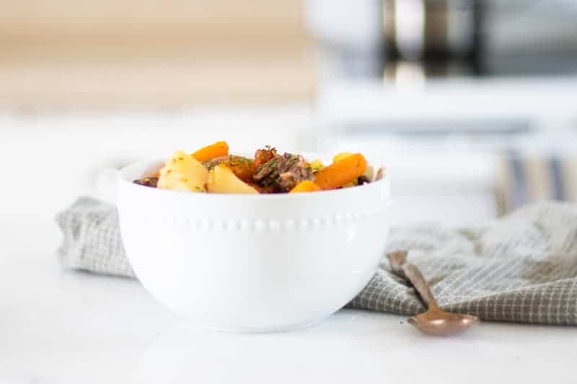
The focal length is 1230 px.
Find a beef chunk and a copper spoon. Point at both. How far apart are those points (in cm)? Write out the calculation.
Beef chunk: at (283, 173), depth ~ 62.7 cm
Copper spoon: at (433, 311), depth ~ 63.8 cm
Difference in the image plane ~ 10.6 cm
Depth difference = 63.8 - 62.7 = 1.1 cm
Straight-line distance = sqrt(difference in the image plane**2 + depth difference**2) = sqrt(10.6**2 + 1.1**2) = 10.7 cm
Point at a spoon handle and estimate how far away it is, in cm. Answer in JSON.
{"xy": [412, 277], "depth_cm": 68.5}
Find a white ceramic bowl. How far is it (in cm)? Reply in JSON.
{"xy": [253, 251], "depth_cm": 60.3}
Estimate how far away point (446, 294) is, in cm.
67.5
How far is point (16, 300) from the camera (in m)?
0.70
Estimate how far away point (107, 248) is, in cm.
74.8
